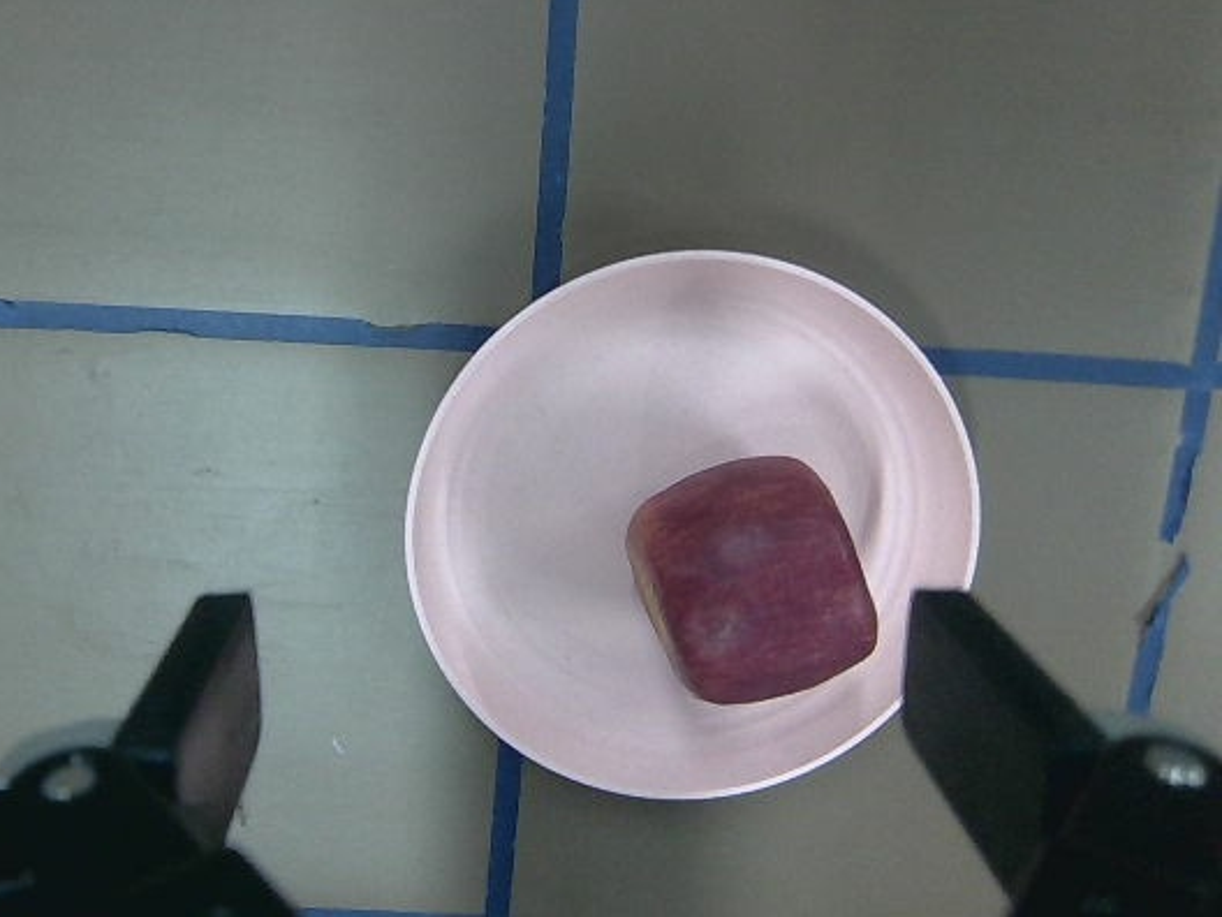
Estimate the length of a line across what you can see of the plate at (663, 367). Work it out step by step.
Real span ≈ 19.6 cm
Opposite edges: (546, 765), (828, 280)
Span in pixels = √((828 − 546)² + (765 − 280)²) = 561 px
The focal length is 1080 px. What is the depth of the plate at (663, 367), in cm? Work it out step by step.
Depth = focal length × real span ÷ span in pixels = 1080 × 19.6 ÷ 561 = 37.7 cm
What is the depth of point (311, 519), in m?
0.396
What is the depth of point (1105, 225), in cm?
38.0
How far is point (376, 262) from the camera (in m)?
0.378
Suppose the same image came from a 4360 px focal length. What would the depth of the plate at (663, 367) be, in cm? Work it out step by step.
Depth = focal length × real span ÷ span in pixels = 4360 × 19.6 ÷ 561 = 152.3 cm
